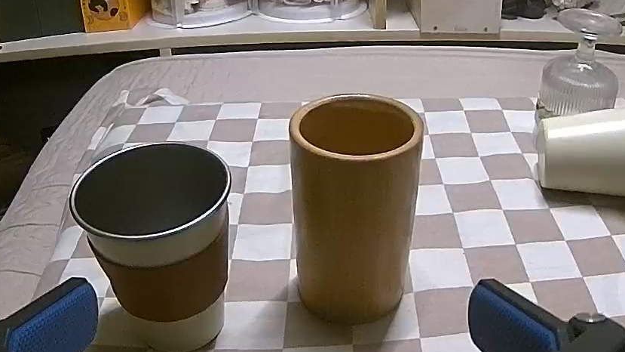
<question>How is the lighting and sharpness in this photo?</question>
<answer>Dim indoor light, slightly soft and grainy</answer>
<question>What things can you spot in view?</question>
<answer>A metal cup with a brown band, a wooden cup, a white cup on its side, a clear glass object, a checkered cloth, a shelf with items on it, and blue-and-black gripper fingers.</answer>
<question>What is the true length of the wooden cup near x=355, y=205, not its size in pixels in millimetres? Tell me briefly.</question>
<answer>Roughly 136 millimeters.</answer>
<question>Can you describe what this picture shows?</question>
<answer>A metal cup with a brown band and a wooden cup stand on a checkered cloth between two gripper fingers, with a white cup on its side and a clear glass object off to the right.</answer>
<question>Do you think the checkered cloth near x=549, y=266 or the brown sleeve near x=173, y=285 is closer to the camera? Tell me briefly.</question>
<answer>the brown sleeve</answer>
